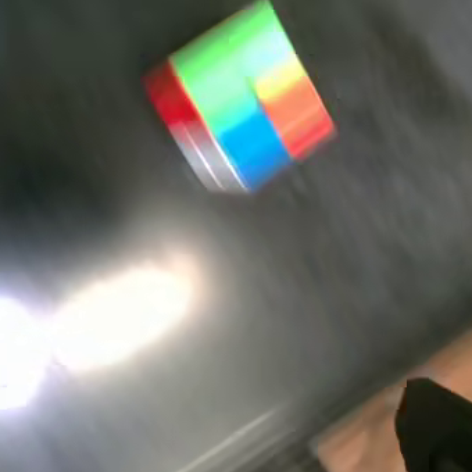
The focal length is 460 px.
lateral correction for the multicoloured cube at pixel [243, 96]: Right
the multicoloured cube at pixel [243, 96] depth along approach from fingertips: 118 mm
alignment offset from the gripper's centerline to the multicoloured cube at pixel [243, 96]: Right: 22 mm / up: 38 mm
